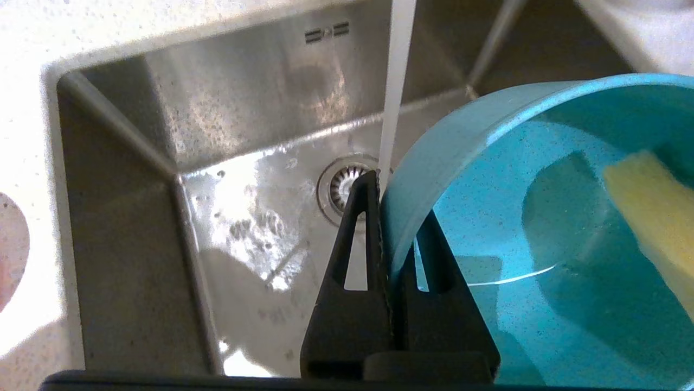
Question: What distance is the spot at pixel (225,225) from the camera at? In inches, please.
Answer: Roughly 18.3in from the viewpoint.

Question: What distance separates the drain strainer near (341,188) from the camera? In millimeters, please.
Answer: Maybe 494mm.

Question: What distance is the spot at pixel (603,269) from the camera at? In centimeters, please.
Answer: It's 15.1cm away.

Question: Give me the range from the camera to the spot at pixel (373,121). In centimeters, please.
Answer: 52.8cm.

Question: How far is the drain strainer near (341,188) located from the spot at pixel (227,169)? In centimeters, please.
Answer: My estimate is 16.1cm.

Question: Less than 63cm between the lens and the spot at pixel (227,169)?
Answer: yep

